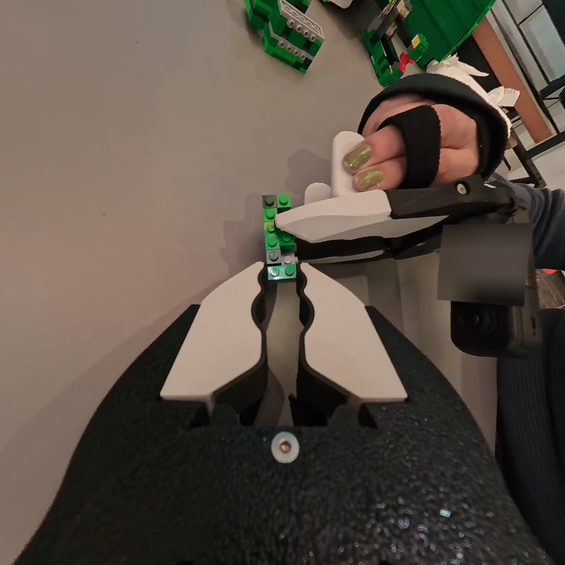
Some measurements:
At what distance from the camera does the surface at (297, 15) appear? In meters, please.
0.209 m.
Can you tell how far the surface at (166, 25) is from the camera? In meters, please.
0.171 m.
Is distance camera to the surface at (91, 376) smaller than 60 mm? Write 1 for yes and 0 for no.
0
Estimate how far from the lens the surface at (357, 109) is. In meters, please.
0.290 m.
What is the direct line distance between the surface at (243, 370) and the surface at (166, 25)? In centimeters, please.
24.5 cm.
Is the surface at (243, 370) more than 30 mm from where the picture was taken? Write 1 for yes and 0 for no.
1
